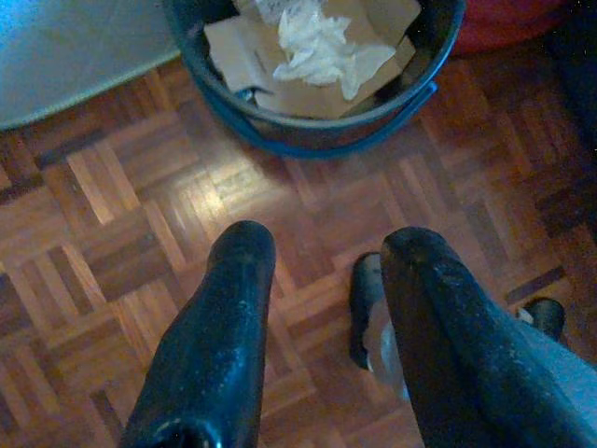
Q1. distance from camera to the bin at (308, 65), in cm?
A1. 43.8

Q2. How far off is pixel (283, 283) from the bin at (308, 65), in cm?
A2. 33.6

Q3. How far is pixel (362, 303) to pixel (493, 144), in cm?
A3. 34.0

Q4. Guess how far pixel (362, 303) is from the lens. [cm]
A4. 59.1

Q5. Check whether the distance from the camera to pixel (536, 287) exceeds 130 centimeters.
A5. No.

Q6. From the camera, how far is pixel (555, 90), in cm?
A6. 60.4

